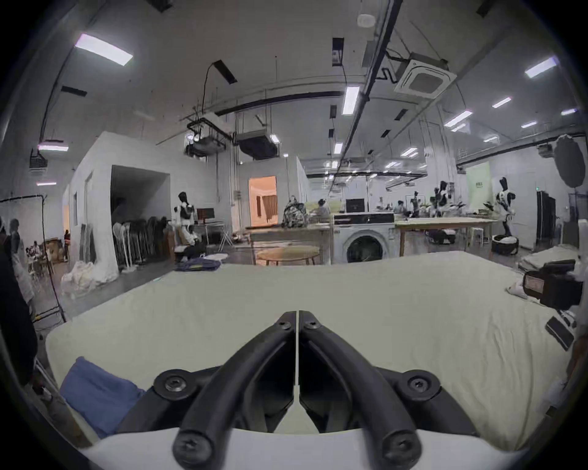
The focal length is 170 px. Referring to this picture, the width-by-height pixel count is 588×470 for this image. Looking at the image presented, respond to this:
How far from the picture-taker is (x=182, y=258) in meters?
3.277

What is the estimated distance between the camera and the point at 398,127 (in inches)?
260.52

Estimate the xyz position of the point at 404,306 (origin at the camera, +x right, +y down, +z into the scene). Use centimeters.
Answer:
(36.7, 23.6, 47.5)

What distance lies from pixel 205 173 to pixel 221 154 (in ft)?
3.297

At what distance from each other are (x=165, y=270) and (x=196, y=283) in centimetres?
294.9

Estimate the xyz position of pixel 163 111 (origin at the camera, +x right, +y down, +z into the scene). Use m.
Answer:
(-4.794, -4.569, 4.098)

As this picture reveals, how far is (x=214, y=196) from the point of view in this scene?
606.7 centimetres

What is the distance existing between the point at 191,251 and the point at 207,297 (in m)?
3.210

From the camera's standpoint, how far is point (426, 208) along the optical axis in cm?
534.3

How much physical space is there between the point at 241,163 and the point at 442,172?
8.009 meters

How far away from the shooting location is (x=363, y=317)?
461mm

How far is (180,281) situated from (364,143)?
9586 millimetres

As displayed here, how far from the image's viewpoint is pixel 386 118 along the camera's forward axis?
20.542ft

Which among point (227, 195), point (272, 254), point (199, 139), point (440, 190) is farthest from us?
point (227, 195)

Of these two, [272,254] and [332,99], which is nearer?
[272,254]

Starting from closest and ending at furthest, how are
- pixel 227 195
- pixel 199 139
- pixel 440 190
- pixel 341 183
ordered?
pixel 440 190, pixel 199 139, pixel 227 195, pixel 341 183

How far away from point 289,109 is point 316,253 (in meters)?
6.657

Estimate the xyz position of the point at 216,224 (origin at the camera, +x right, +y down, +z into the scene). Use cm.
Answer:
(-255.7, -36.3, 535.8)

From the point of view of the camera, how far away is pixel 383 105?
5235 millimetres

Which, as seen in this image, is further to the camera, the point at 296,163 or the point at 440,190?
the point at 296,163

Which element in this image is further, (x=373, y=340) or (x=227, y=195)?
(x=227, y=195)

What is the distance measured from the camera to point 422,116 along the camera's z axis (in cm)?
457.8

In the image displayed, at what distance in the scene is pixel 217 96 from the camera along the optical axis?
4.076 meters
